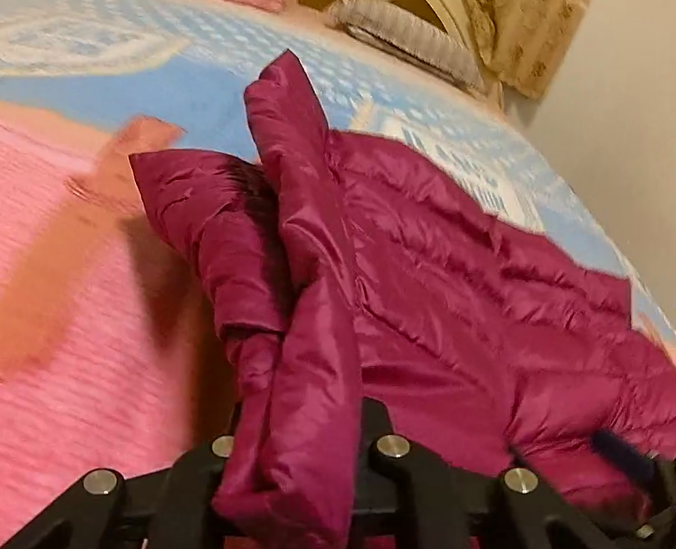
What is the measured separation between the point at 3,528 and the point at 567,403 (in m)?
0.287

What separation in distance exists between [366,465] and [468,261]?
0.207m

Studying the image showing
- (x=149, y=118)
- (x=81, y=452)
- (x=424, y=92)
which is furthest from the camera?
(x=424, y=92)

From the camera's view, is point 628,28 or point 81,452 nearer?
point 81,452

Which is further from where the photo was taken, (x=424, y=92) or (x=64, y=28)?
(x=424, y=92)

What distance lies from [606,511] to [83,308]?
0.279 metres

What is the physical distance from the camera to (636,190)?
1.546 m

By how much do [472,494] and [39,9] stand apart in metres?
0.862

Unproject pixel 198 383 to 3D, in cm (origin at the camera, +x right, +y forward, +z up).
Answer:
(-6.4, 18.2, -5.1)

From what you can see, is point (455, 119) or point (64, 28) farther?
point (455, 119)

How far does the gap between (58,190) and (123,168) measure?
5.9 cm

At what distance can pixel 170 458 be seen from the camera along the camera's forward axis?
148 millimetres

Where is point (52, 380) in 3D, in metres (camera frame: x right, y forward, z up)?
(-0.118, 0.142, -0.047)

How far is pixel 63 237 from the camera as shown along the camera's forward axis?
20.5 centimetres

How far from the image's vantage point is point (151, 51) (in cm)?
46.9

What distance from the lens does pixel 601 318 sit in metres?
0.343

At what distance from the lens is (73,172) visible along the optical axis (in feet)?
0.812

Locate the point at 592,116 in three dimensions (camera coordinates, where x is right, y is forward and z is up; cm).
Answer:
(136.8, 180.3, 80.7)

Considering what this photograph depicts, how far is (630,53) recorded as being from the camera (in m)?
1.554

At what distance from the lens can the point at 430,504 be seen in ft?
0.211

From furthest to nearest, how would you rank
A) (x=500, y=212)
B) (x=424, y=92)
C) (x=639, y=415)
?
(x=424, y=92), (x=500, y=212), (x=639, y=415)

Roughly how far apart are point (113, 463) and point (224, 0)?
1330 mm

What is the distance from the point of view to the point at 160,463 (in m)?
0.145
